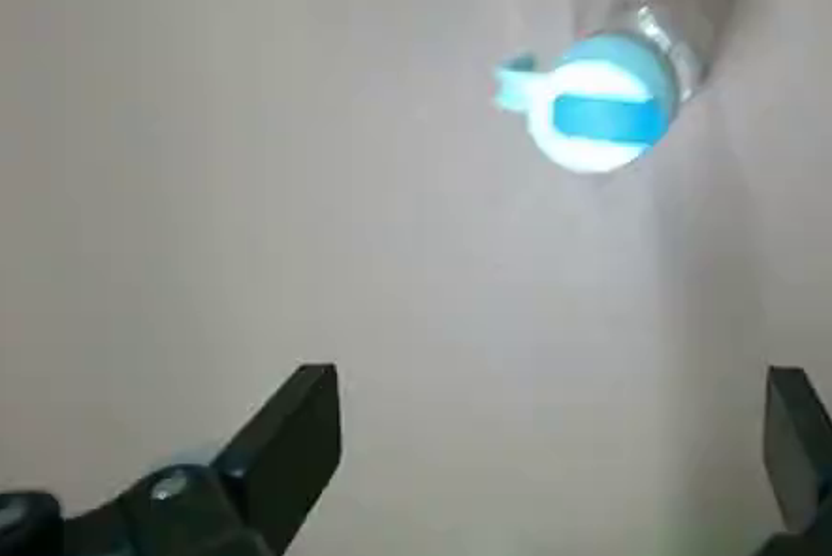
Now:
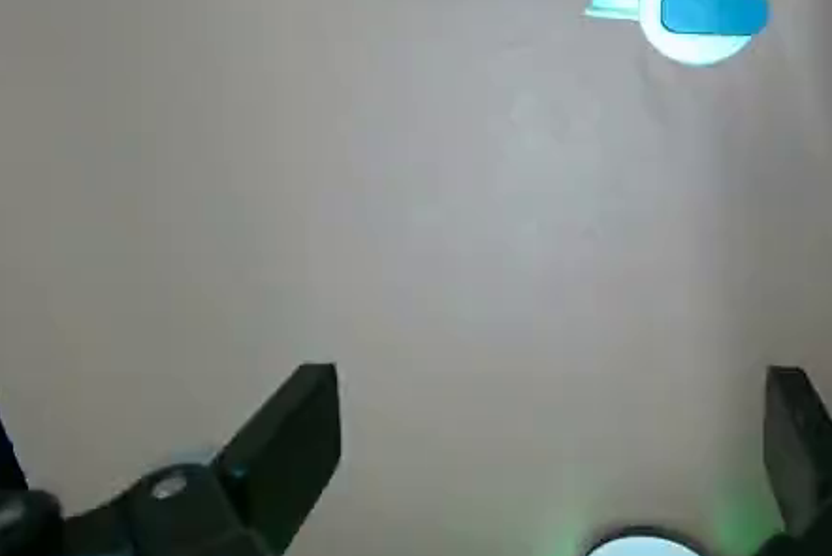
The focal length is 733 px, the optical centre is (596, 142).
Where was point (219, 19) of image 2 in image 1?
[172, 59]
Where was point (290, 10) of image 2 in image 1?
[241, 56]
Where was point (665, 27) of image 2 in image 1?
[557, 129]
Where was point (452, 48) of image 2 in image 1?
[396, 107]
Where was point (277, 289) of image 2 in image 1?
[212, 331]
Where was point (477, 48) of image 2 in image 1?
[420, 110]
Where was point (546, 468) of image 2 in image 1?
[468, 543]
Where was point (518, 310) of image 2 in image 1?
[447, 378]
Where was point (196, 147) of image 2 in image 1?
[143, 183]
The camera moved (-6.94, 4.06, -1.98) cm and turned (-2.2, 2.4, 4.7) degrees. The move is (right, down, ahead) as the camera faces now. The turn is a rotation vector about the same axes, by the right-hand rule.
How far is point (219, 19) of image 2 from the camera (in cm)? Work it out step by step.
In image 1: (172, 59)
Lens distortion: small
Without the rotation = (172, 59) rotated by (2.2, -2.4, -4.7) degrees = (121, 65)
Shift in x = 121 - 219 = -98 px
Pixels from centre = 121 - 596 = -475 px
Depth = (focal length × move right - pixels from centre × move ahead) / shift = (733 × (-6.94) - (-475) × (-1.98)) / (-98) = (-5087.02 - 940.5) / (-98) = -6027.52 / (-98) = 61.5 cm
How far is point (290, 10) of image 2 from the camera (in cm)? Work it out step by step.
In image 1: (241, 56)
Lens distortion: small
Without the rotation = (241, 56) rotated by (2.2, -2.4, -4.7) degrees = (193, 57)
Shift in x = 193 - 290 = -97 px
Pixels from centre = 193 - 596 = -403 px
Depth = (focal length × move right - pixels from centre × move ahead) / shift = (733 × (-6.94) - (-403) × (-1.98)) / (-97) = (-5087.02 - 797.94) / (-97) = -5884.96 / (-97) = 60.7 cm
